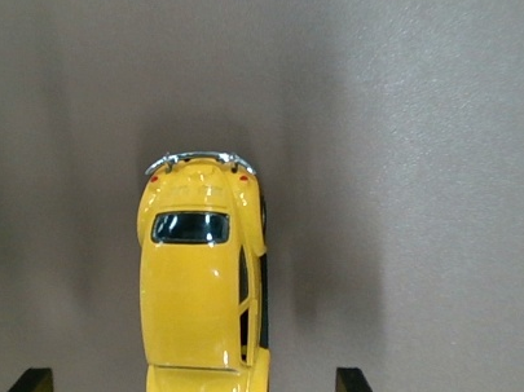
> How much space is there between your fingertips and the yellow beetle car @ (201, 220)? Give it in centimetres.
Distance is 5.2 centimetres.
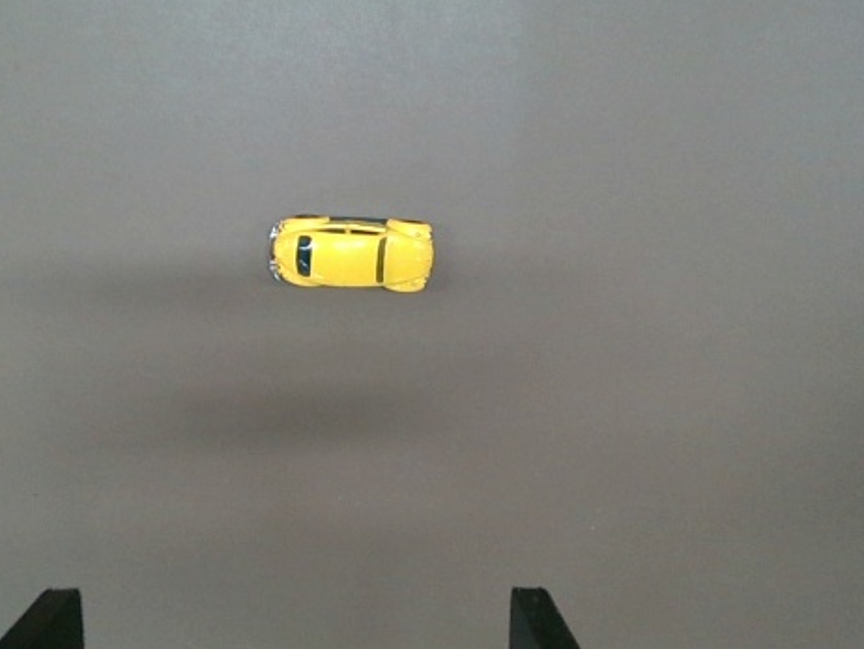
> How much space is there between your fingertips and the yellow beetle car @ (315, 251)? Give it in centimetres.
Distance is 32.0 centimetres.
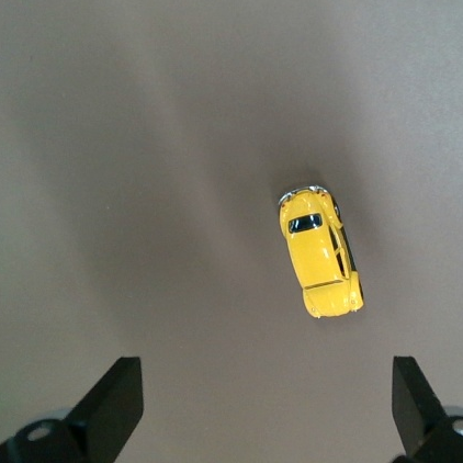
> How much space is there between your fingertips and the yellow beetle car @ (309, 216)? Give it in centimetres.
Distance is 16.3 centimetres.
